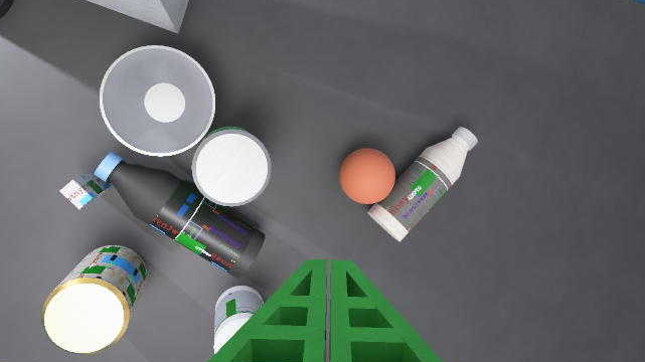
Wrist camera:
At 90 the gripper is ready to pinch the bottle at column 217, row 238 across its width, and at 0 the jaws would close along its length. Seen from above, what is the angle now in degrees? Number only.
36

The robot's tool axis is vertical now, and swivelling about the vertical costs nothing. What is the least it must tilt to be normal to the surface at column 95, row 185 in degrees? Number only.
90

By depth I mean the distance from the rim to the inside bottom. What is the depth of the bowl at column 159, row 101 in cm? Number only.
5

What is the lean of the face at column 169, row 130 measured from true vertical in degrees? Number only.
44

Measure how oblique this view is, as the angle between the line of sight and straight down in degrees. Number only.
15

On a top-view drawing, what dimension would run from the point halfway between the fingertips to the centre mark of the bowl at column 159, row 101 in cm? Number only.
10

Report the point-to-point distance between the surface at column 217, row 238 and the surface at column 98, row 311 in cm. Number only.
13

